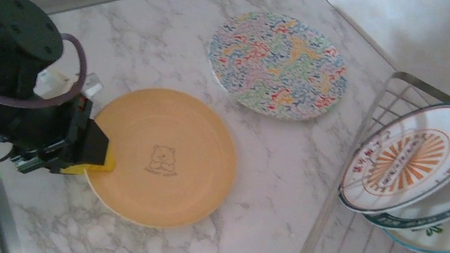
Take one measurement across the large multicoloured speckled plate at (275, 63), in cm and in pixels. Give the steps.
True size ≈ 24.7 cm
Edges: (217, 32), (337, 100)
Size in pixels = √((337 - 217)² + (100 - 32)²) = 138 px
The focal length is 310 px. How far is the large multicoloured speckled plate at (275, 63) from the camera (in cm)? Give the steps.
Distance = focal length · true size / size in pixels = 310 · 24.7 / 138 = 55.5 cm
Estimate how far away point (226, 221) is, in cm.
41.9
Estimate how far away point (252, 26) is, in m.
0.595
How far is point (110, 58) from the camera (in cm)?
52.5
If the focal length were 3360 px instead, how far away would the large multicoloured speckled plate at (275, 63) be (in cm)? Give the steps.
Distance = focal length · true size / size in pixels = 3360 · 24.7 / 138 = 601.4 cm
